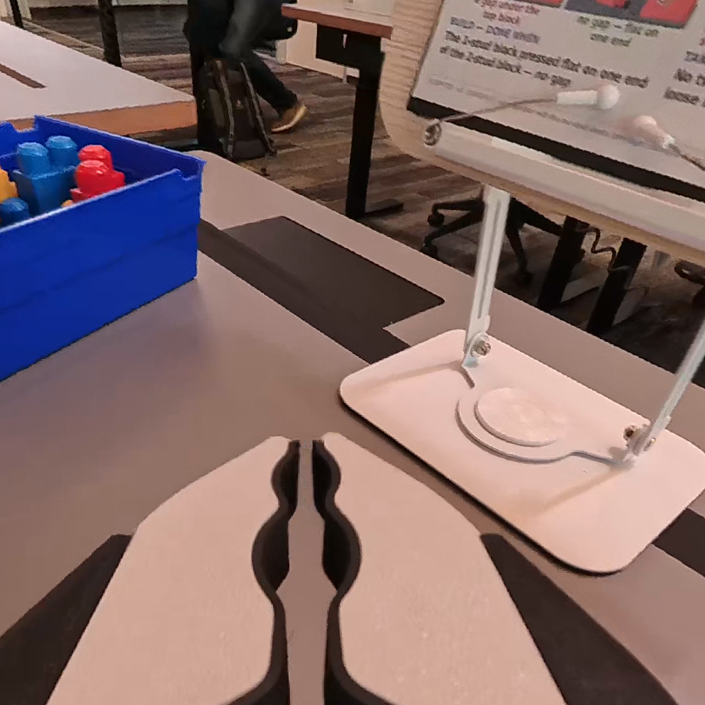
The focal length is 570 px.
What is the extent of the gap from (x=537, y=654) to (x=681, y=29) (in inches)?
12.15

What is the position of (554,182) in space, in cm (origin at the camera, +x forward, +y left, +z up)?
(31.4, -9.7, 7.6)

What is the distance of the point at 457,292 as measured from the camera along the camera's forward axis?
59.6cm

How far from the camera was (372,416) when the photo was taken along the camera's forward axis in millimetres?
403

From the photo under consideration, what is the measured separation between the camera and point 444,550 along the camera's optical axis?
8.9 centimetres

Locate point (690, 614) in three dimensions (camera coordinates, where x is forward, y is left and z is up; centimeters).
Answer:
(29.2, -17.8, -14.0)

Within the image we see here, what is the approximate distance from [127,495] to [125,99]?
2.318ft

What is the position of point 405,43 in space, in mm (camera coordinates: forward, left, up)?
(404, -29, 178)

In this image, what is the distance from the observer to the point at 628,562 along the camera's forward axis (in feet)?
1.026

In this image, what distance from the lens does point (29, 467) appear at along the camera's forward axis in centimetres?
33.1

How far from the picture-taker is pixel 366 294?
22.58 inches

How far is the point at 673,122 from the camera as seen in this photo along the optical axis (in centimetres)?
29.8

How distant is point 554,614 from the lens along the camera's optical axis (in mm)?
77

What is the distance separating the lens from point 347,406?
41.9 cm
